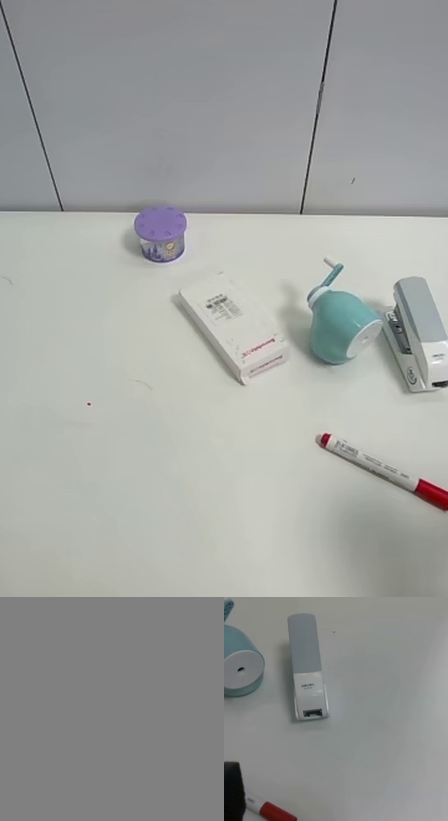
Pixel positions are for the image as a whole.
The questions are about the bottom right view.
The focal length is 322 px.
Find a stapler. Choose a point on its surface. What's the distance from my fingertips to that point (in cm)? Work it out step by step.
Where the fingertips would meet: pixel (379, 784), depth ≈ 12.0 cm
Stapler: pixel (306, 664), depth ≈ 40.1 cm
Ahead = object depth - fingertip depth = 40.1 - 12.0 = 28.1 cm
Right of the fingertips ≈ -8.4 cm
Down from the fingertips ≈ -7.8 cm
Straight-line distance = sqrt(ahead^2 + right^2 + down^2) = sqrt(28.1^2 + (-8.4)^2 + (-7.8)^2) = 30.3 cm
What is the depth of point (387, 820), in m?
0.362
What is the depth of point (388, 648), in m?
0.520
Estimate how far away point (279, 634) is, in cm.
52.0
